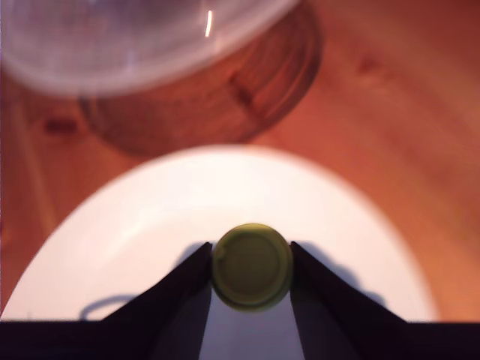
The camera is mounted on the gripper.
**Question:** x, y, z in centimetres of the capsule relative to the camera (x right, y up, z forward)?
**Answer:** (0.3, -3.0, 11.7)

